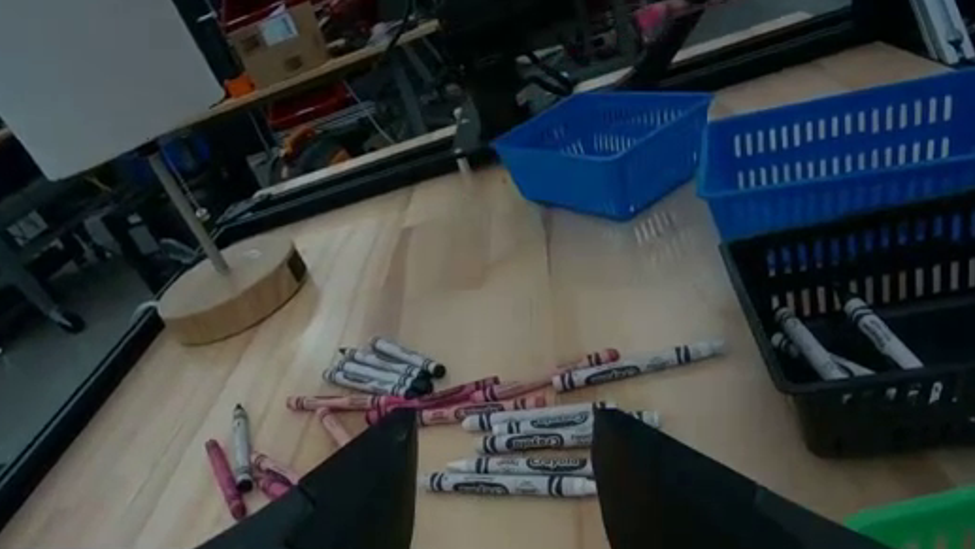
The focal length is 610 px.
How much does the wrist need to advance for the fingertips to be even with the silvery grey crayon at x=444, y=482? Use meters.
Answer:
0.161m.
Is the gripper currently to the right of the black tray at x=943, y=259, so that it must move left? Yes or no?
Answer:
No.
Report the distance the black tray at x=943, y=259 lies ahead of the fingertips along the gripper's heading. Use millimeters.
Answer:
179mm.
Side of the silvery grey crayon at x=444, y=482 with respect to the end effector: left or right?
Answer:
Left.
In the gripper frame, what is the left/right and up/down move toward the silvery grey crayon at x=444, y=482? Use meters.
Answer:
0.016m left and 0.116m down.
